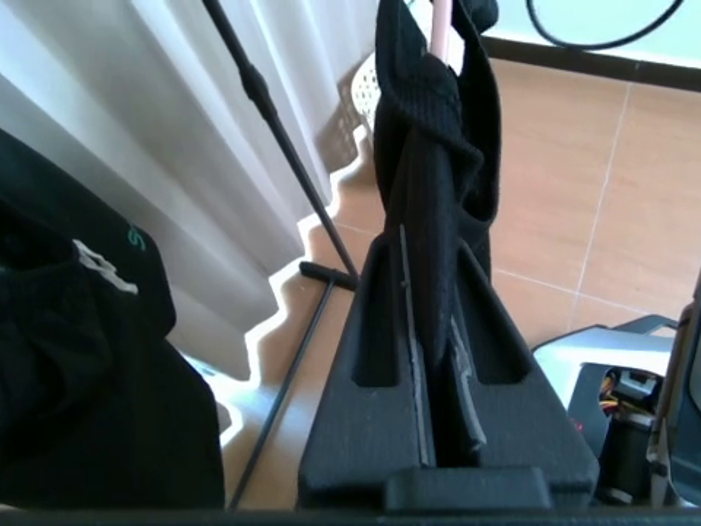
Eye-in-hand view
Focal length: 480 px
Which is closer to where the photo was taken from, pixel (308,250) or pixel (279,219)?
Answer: Pixel (279,219).
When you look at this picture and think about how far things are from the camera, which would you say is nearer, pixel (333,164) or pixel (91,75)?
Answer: That's pixel (91,75).
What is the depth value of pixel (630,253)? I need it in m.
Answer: 1.30 metres or so.
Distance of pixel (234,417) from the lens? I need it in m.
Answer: Roughly 1.37 metres from the viewpoint.
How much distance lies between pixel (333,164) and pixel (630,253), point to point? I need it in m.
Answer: The distance is about 0.93 metres.
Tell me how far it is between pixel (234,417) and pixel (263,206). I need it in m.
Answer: About 0.61 metres, straight-line.
